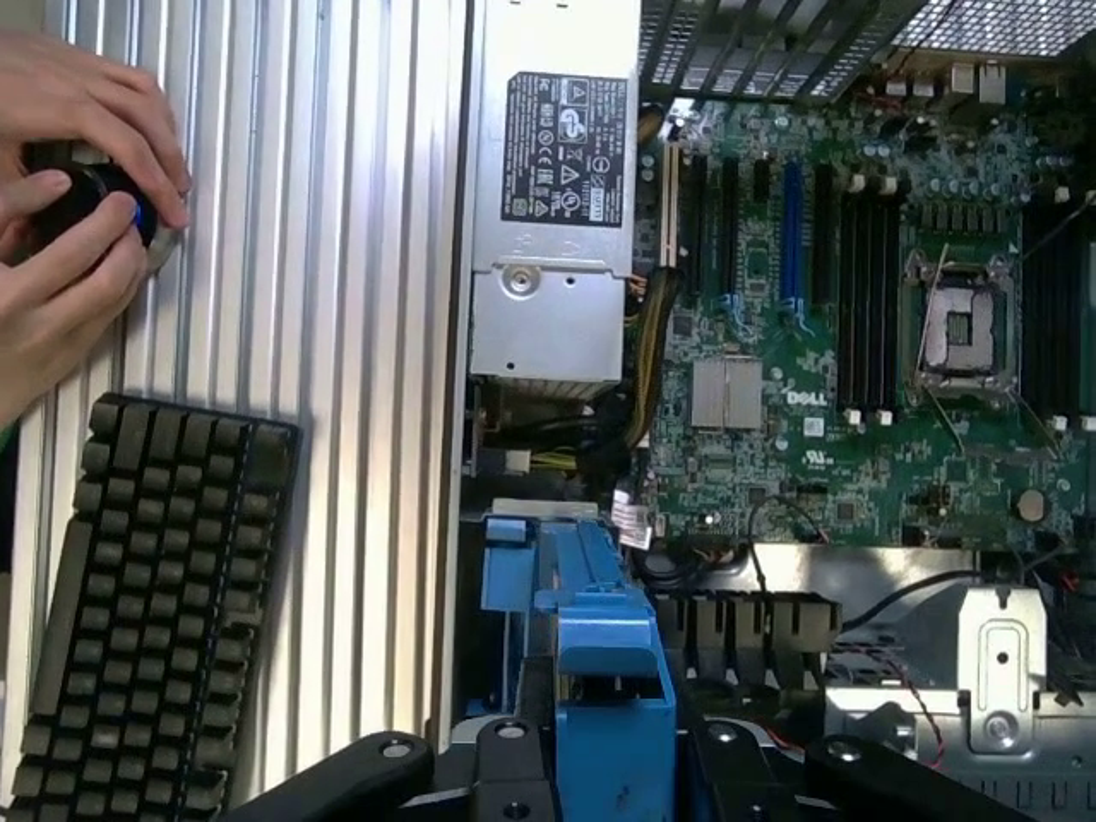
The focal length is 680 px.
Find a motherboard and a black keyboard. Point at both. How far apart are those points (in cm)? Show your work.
Motherboard: at (881, 341), depth ~ 42.6 cm
Black keyboard: at (173, 535), depth ~ 39.3 cm
Difference in the image plane ~ 44.8 cm
Depth difference = 42.6 - 39.3 = 3.3 cm
Distance = sqrt(difference in the image plane**2 + depth difference**2) = sqrt(44.8**2 + 3.3**2) = 44.9 cm
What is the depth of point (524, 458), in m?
0.335
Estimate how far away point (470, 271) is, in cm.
27.2
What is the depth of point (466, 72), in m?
0.278
